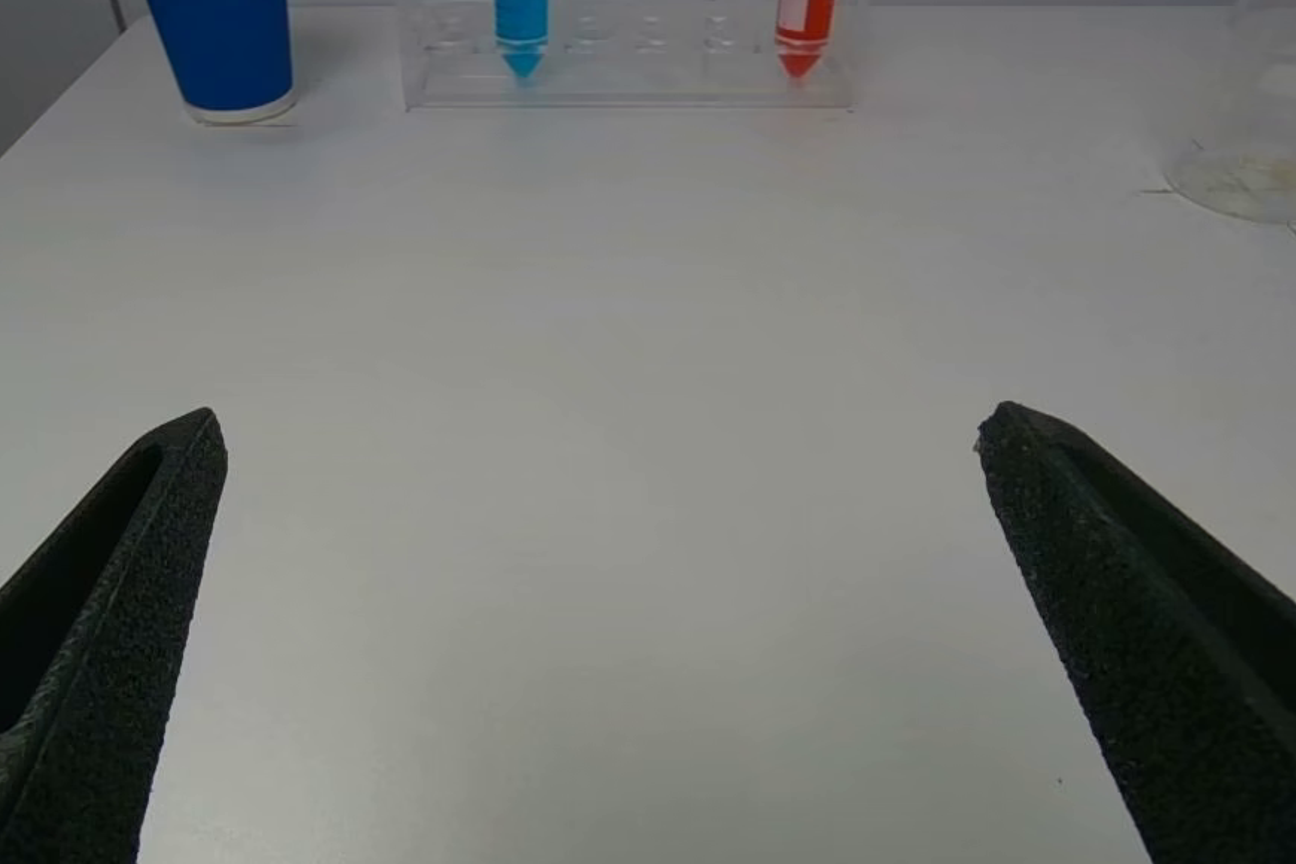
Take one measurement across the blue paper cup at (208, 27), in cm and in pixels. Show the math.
Real size: about 6.6 cm
Edge pixels: (157, 31), (290, 22)
Size in the image = sqrt((290 - 157)^2 + (31 - 22)^2) = 133 px
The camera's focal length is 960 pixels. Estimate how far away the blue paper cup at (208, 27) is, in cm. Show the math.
Distance from the camera = focal length * real size / size in the image = 960 * 6.6 / 133 = 47.6 cm
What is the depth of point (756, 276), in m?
0.40
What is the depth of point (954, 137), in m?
0.49
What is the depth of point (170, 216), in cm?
43.8
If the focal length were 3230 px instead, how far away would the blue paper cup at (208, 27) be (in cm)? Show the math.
Distance from the camera = focal length * real size / size in the image = 3230 * 6.6 / 133 = 160.3 cm
